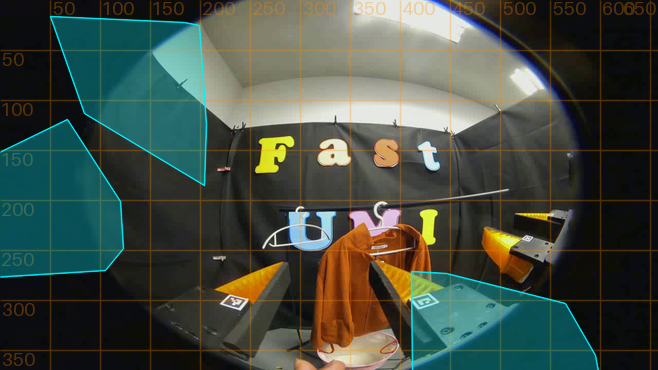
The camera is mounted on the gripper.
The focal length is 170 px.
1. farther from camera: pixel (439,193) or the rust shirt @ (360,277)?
pixel (439,193)
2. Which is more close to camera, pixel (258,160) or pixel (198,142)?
pixel (198,142)
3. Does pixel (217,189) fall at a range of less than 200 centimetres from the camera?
yes
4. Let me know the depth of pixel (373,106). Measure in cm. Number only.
167.1
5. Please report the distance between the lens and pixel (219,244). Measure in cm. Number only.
90.9
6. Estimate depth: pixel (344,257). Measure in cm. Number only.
44.9
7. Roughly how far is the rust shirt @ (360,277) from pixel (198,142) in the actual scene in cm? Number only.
120.4
